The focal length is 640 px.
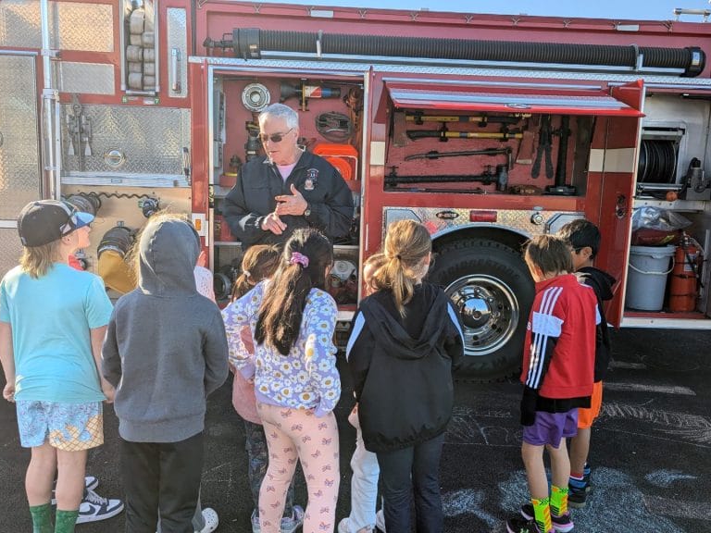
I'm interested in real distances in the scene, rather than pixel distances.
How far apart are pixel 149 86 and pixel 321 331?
3190 millimetres

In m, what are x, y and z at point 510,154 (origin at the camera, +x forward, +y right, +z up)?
(5.31, 1.29, 0.93)

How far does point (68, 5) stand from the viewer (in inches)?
184

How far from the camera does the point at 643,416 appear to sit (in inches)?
175

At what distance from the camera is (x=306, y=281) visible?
2.34 meters

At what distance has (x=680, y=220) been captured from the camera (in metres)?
5.51

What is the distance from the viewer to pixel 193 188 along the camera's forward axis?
4.61 meters

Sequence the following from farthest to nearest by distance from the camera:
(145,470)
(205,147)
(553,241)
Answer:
(205,147), (553,241), (145,470)

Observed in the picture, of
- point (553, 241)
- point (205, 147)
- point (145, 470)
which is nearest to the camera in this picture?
point (145, 470)

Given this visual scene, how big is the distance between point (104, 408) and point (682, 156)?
5.13 m

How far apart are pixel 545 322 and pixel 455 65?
2.85m

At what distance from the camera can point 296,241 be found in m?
2.37

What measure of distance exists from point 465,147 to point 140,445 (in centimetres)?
381

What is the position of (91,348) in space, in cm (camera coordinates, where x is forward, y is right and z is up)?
(251, -102, -32)

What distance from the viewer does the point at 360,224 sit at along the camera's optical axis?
478cm

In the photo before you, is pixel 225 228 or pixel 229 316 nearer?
pixel 229 316

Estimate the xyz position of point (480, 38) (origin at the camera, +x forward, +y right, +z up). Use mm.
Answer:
(5119, 1004, 1825)

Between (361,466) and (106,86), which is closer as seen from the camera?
(361,466)

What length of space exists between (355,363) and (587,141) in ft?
11.7

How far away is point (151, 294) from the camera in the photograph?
7.26ft

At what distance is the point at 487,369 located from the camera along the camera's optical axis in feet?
16.0

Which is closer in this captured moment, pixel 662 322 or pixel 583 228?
pixel 583 228

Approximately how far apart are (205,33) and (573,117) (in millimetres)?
2996
